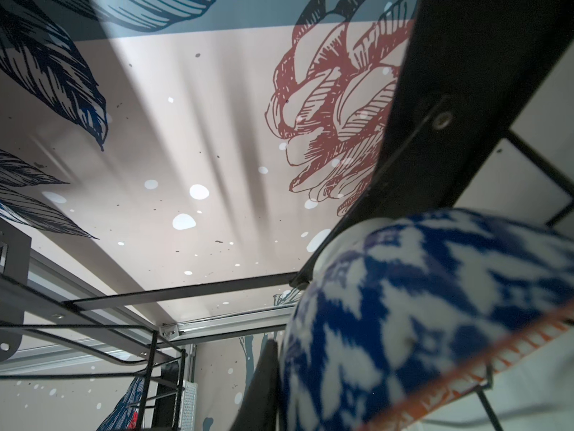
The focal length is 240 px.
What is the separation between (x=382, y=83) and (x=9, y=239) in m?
0.359

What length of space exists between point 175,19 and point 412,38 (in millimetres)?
171

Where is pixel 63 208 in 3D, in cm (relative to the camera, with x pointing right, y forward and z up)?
(-26.2, 28.5, 0.8)

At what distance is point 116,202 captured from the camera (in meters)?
0.288

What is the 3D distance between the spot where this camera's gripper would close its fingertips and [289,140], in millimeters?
194

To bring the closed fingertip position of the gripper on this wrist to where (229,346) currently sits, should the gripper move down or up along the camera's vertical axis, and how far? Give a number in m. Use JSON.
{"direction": "down", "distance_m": 0.240}

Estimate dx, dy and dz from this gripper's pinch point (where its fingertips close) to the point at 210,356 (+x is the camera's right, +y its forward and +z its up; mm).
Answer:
(-177, 473, -256)

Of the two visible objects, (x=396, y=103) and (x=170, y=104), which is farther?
(x=170, y=104)

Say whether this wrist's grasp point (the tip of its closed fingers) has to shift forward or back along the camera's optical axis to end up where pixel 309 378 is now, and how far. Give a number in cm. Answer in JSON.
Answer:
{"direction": "back", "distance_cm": 3.8}

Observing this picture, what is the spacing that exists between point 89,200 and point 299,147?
0.814ft

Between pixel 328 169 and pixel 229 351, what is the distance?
1.605 ft

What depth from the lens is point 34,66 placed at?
0.179m

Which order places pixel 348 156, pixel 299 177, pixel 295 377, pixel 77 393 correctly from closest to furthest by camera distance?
pixel 295 377
pixel 348 156
pixel 299 177
pixel 77 393

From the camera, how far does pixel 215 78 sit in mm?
197

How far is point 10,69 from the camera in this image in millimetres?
179

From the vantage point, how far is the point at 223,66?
191mm

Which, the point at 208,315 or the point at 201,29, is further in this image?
the point at 208,315

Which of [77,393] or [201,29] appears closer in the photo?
[201,29]

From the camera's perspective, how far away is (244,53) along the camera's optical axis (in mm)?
185

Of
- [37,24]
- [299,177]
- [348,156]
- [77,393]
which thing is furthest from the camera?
[77,393]

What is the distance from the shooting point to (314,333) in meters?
0.061

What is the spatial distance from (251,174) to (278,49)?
125 millimetres

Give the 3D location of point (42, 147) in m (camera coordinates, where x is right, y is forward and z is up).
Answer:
(-0.228, 0.227, 0.060)

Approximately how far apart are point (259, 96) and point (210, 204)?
147 mm

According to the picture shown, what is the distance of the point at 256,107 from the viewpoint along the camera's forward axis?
0.718 feet

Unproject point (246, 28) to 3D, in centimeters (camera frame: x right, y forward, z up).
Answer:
(-3.0, 17.4, 12.7)

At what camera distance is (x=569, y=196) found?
7.2 centimetres
